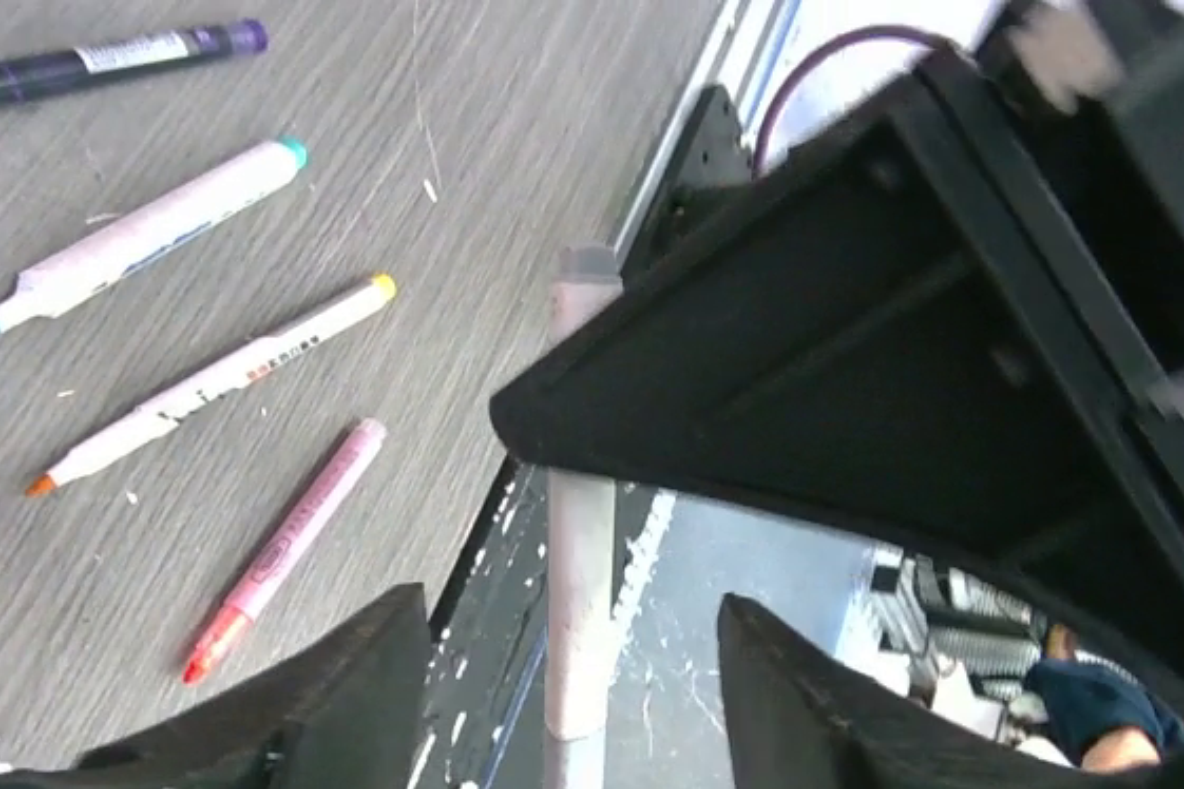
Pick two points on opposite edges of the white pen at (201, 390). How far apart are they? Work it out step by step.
Physical size ~ 13.4 cm
Edges: (26, 492), (391, 281)
Apparent size = sqrt((391 - 26)**2 + (492 - 281)**2) = 422 px
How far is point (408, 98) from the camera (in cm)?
30.1
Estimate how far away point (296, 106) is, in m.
0.27
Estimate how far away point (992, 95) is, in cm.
9.5
